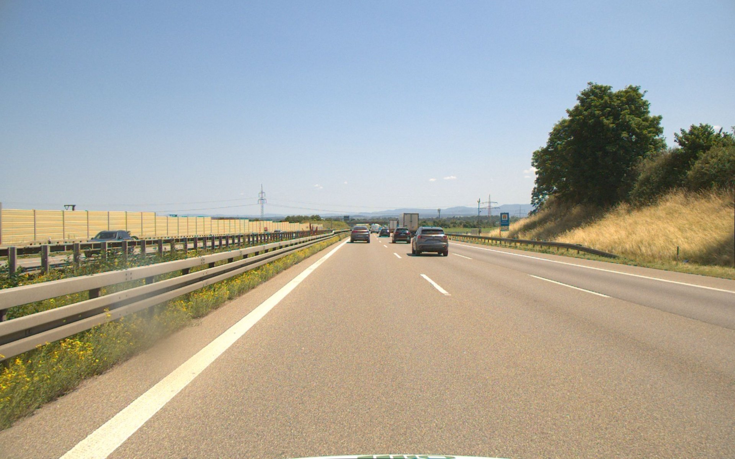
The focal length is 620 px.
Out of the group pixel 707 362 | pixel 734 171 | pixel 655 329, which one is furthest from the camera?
pixel 734 171

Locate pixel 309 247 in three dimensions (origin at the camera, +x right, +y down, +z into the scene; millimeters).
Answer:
(-3394, 1099, 32805)

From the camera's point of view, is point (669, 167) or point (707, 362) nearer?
point (707, 362)

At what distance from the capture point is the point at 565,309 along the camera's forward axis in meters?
11.8

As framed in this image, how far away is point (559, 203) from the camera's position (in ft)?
238

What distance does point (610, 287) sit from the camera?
16314 millimetres

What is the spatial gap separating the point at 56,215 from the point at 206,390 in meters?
57.3

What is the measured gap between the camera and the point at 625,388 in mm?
5974

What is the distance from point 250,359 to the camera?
7068 mm

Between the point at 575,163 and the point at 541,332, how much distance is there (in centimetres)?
5162

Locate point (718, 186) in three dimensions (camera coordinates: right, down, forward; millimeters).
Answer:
(22073, -2427, 39533)

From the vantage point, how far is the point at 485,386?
5975 mm

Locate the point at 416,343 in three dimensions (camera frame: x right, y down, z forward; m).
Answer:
(0.57, 1.49, 8.19)

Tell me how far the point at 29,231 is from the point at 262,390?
53.5 m

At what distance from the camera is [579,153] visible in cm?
5729

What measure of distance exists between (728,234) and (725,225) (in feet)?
8.27

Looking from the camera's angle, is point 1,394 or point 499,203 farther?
point 499,203

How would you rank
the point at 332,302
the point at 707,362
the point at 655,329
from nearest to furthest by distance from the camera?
the point at 707,362, the point at 655,329, the point at 332,302

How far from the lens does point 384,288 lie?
15323mm

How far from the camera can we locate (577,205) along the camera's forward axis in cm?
6467

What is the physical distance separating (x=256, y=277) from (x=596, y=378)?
35.5ft

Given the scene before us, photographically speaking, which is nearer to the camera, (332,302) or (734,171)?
(332,302)

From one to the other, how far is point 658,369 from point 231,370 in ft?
15.3
